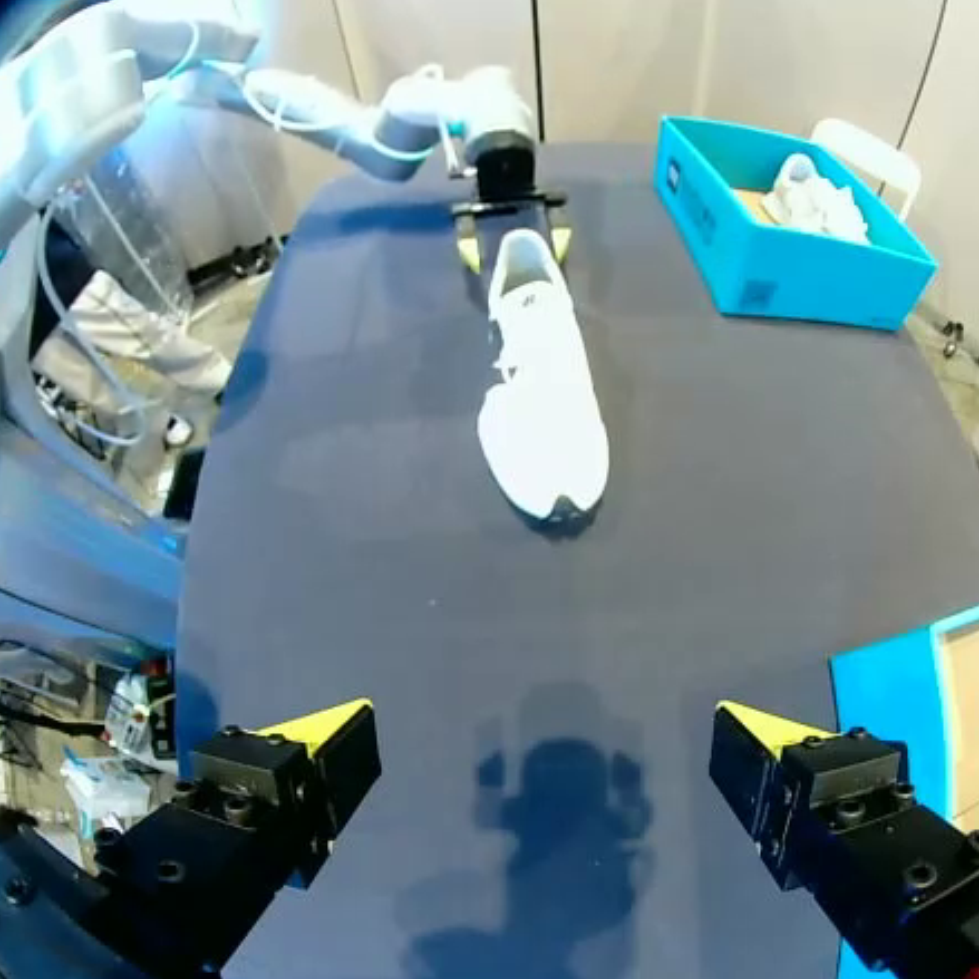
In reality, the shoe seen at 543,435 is 8.3cm wide.
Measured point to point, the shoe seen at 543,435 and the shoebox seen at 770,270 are 34.7cm apart.
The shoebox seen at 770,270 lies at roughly 42.6cm from the camera.
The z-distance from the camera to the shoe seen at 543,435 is 35.9cm.
